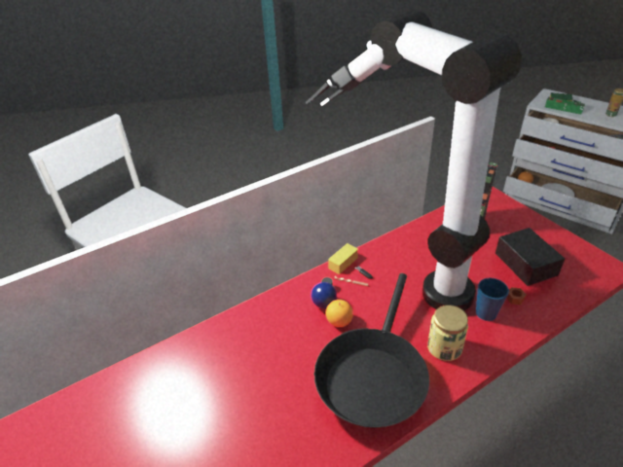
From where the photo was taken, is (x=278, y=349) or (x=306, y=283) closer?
(x=278, y=349)

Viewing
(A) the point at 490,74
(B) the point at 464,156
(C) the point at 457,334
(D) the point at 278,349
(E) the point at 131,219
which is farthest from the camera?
(E) the point at 131,219

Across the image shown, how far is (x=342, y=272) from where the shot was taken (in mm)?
1333

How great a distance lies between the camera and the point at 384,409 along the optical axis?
1018 millimetres

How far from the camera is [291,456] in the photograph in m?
0.954

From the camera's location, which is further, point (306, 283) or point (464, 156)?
point (306, 283)

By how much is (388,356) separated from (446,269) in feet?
0.799

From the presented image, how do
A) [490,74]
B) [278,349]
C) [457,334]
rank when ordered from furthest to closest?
1. [278,349]
2. [457,334]
3. [490,74]

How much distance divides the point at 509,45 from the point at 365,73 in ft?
1.263

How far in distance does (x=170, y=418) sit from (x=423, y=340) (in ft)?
1.909

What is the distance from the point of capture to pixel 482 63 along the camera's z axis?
834mm

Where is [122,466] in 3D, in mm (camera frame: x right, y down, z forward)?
(-363, 447, 953)

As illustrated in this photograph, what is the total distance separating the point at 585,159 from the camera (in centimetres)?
249.8

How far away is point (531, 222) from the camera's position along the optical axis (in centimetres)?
146.4

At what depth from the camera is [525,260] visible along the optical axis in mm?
1252

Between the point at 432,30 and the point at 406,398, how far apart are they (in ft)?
2.493

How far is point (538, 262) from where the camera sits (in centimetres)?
124.5

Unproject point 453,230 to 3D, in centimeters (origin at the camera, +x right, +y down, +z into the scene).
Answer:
(30.9, -0.7, 108.5)

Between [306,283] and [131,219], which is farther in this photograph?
[131,219]

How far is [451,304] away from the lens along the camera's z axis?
118.9 centimetres

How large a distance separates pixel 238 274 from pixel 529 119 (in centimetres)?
186.3

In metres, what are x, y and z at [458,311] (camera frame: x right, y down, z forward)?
(0.319, 0.170, 1.075)

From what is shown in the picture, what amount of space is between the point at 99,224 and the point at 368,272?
1.472 metres
